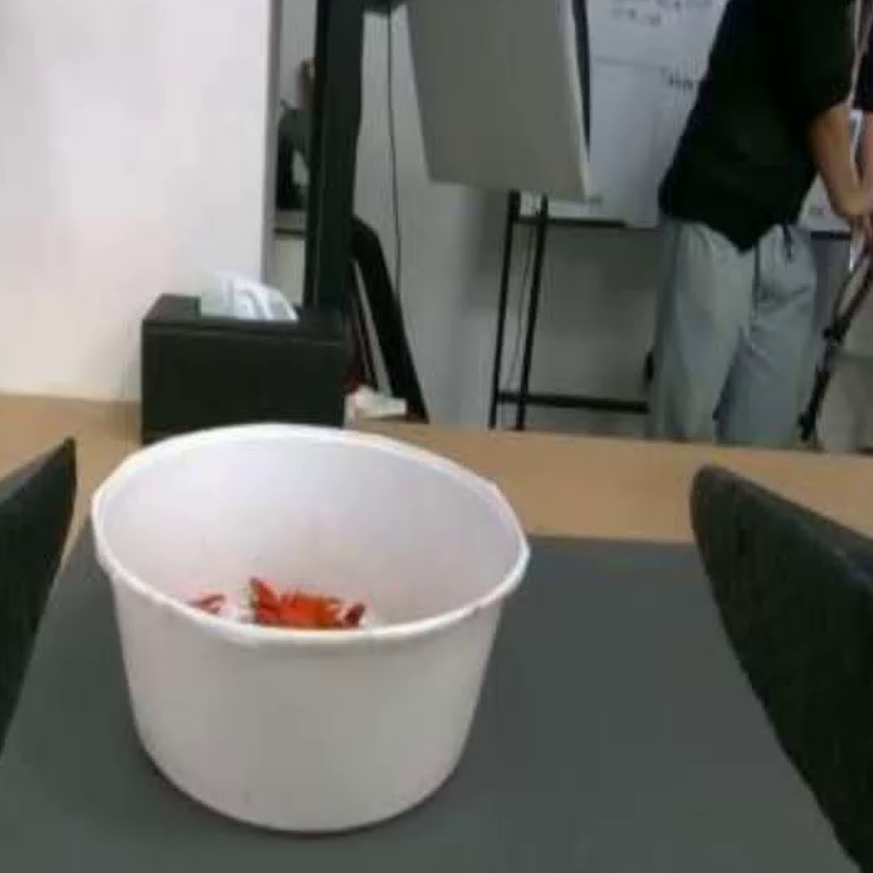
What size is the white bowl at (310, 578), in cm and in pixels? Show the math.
Real size ≈ 21.7 cm
Edges: (310, 428), (310, 832)
Size in pixels = 832 − 428 = 404 px
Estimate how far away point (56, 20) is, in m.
0.794
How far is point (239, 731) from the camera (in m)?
0.352
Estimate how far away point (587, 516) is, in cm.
71.9
